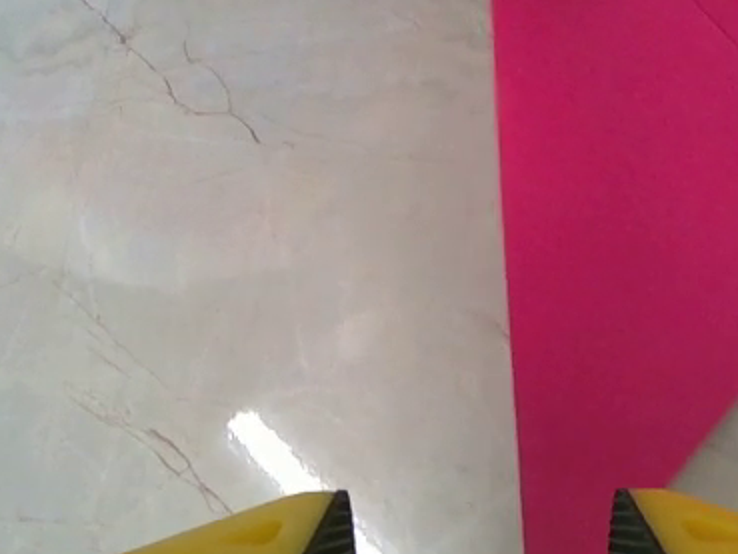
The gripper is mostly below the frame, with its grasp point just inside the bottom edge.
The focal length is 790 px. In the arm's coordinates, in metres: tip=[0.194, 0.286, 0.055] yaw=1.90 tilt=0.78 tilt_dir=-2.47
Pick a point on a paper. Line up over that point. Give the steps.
Paper: pixel (733, 63)
Going straight down, the gripper lands at: (558, 506)
Offset right in the picture ≈ 0.034 m
Offset up in the picture ≈ 0.069 m
Picture right, in the arm's axes = (cos(yaw), sin(yaw)) = (cos(1.90), sin(1.90)) = (-0.323, 0.946)
Picture up, in the arm's axes = (-sin(yaw), cos(yaw)) = (-0.946, -0.323)
Move = offset right · picture right + offset up · picture up = 0.034 · (-0.323, 0.946) + 0.069 · (-0.946, -0.323) = (-0.076, 0.010) m
New position = tip + move = (0.194, 0.286) + (-0.076, 0.010) = (0.118, 0.296) m
Distance to move = √((-0.076)² + 0.010²) = 0.077 m
Lined up already (within 0.02 m)? 0.077 ≥ 0.02, so no
